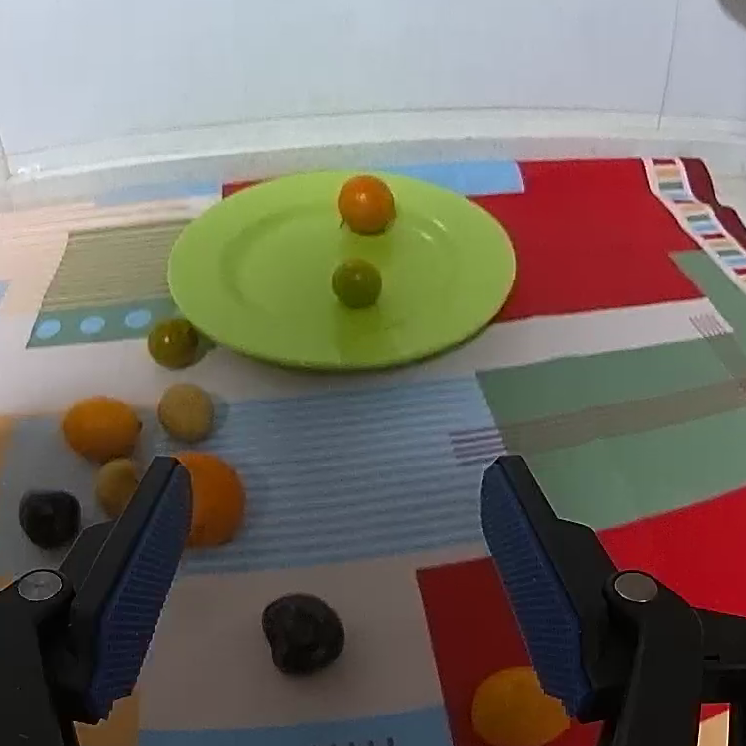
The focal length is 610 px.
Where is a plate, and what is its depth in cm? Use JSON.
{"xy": [230, 268], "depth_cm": 39.3}
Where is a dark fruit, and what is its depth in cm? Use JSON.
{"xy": [301, 632], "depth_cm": 18.7}
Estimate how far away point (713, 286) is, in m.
0.374
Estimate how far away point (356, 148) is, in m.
0.470
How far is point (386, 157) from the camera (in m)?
0.477
